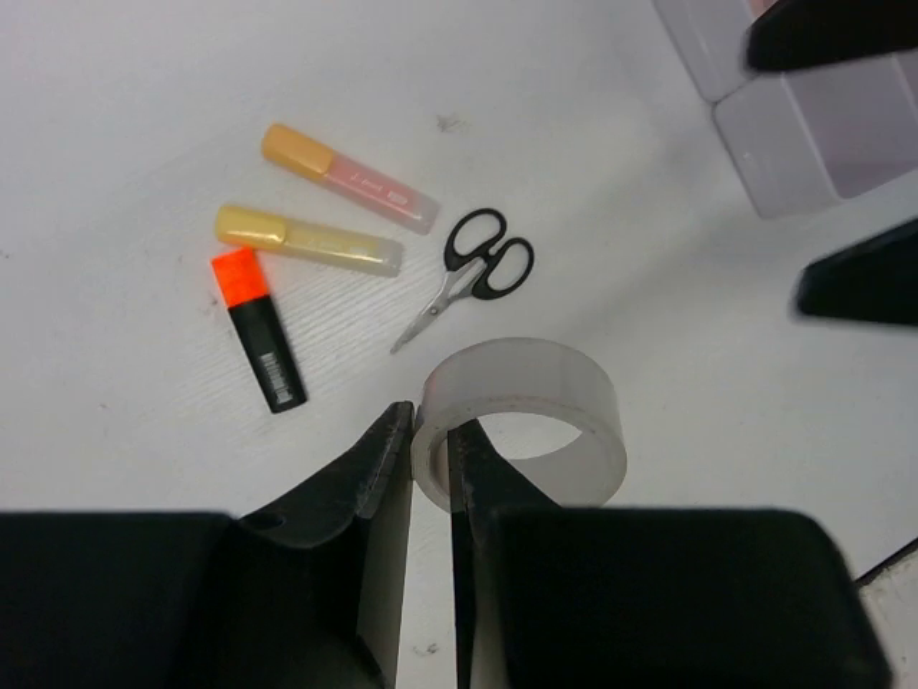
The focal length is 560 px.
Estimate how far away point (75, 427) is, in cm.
35.2
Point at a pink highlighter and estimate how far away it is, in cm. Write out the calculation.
Location: (291, 150)
Edges: (264, 136), (433, 220)
Size in the image = √((433 - 264)² + (220 - 136)²) = 189 px
Physical size ≈ 11.7 cm
Distance = focal length × physical size / size in the image = 560 × 11.7 / 189 = 34.7 cm
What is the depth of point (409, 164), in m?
0.370
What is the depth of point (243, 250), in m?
0.349
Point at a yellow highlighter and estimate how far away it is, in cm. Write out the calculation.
Location: (250, 228)
Edges: (217, 221), (401, 261)
Size in the image = √((401 - 217)² + (261 - 221)²) = 188 px
Physical size ≈ 11.6 cm
Distance = focal length × physical size / size in the image = 560 × 11.6 / 188 = 34.6 cm
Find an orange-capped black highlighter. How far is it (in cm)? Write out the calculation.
Location: (240, 279)
Edges: (231, 253), (287, 408)
Size in the image = √((287 - 231)² + (408 - 253)²) = 165 px
Physical size ≈ 10.3 cm
Distance = focal length × physical size / size in the image = 560 × 10.3 / 165 = 35.0 cm
